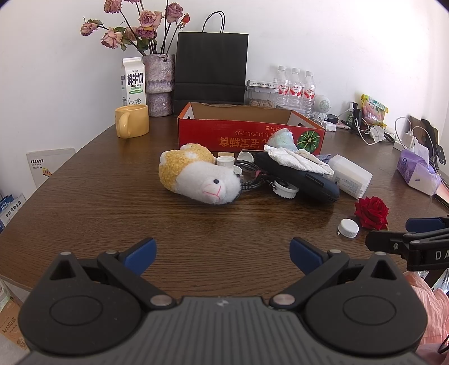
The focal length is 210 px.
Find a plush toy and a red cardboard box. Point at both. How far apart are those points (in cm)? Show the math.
Plush toy: at (189, 173), depth ≈ 25.9 cm
Red cardboard box: at (226, 128), depth ≈ 41.2 cm
Difference across the image ≈ 11.2 cm
Depth difference = 41.2 − 25.9 = 15.3 cm
Total distance = √(difference across the image² + depth difference²) = √(11.2² + 15.3²) = 19.0 cm
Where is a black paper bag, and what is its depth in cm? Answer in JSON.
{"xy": [211, 61], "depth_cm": 63.6}
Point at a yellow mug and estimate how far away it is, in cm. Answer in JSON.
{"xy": [131, 118], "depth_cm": 48.0}
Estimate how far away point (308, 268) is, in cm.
10.5
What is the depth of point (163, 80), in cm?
64.9
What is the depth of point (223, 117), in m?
0.61
